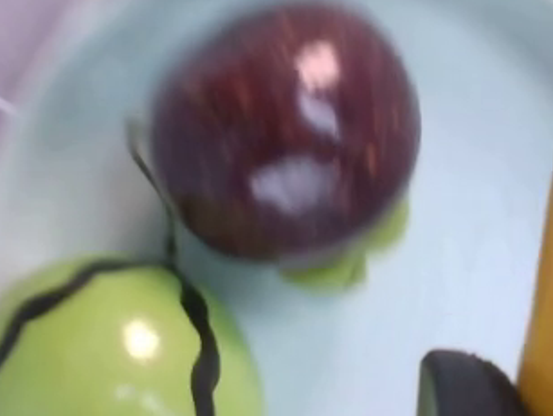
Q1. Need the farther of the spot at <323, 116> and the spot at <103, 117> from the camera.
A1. spot at <103, 117>

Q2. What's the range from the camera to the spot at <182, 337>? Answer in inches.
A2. 10.5

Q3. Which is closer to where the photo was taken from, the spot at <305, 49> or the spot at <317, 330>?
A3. spot at <305, 49>

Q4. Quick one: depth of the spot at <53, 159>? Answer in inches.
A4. 12.2

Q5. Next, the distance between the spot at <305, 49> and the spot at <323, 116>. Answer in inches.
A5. 0.6

